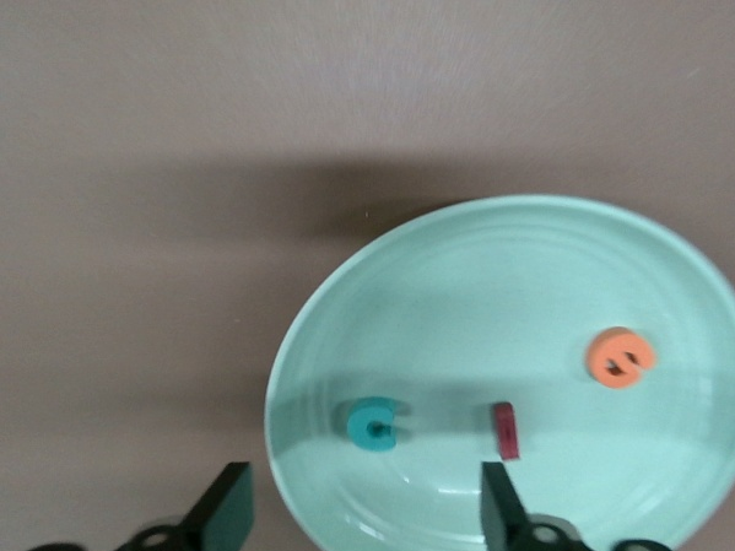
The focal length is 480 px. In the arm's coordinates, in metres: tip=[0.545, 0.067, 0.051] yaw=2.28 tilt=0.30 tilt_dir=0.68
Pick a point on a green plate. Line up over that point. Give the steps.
Green plate: at (368, 295)
Spot straight below the gripper: (372, 406)
Offset right in the picture ≈ 0.000 m
Offset up in the picture ≈ 0.051 m
Picture right, in the arm's axes = (cos(yaw), sin(yaw)) = (cos(2.28), sin(2.28)) = (-0.651, 0.759)
Picture up, in the arm's axes = (-sin(yaw), cos(yaw)) = (-0.759, -0.651)
Move = offset right × picture right + offset up × picture up = 0.000 × (-0.651, 0.759) + 0.051 × (-0.759, -0.651) = (-0.039, -0.033) m
New position = tip + move = (0.545, 0.067) + (-0.039, -0.033) = (0.506, 0.034) m
Distance to move = √((-0.039)² + (-0.033)²) = 0.051 m
Lined up already (within 0.02 m)? 0.051 ≥ 0.02, so no
